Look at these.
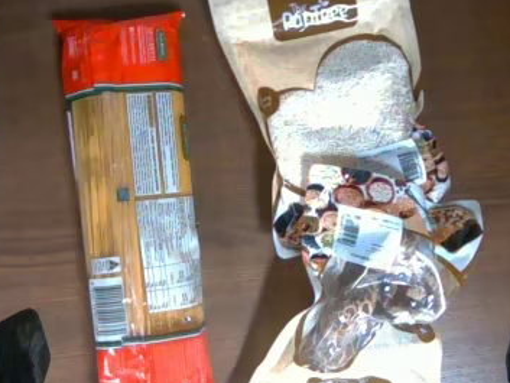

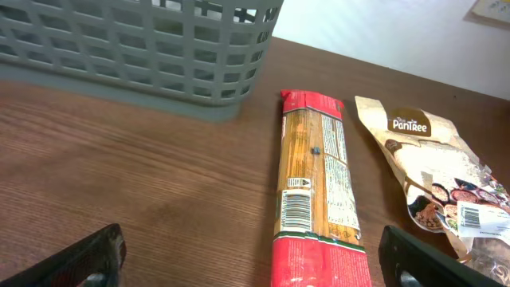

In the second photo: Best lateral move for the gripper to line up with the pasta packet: right.
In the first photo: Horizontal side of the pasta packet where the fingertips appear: right
